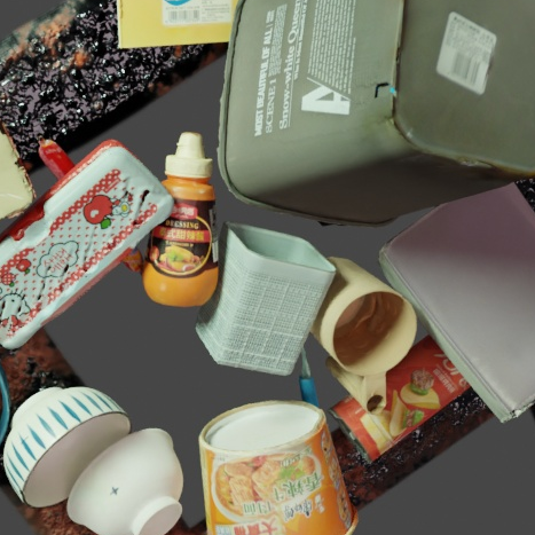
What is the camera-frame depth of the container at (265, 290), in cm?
95.2
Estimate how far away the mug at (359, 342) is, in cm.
98.7
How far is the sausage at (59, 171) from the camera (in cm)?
90.4
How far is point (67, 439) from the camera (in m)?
0.90
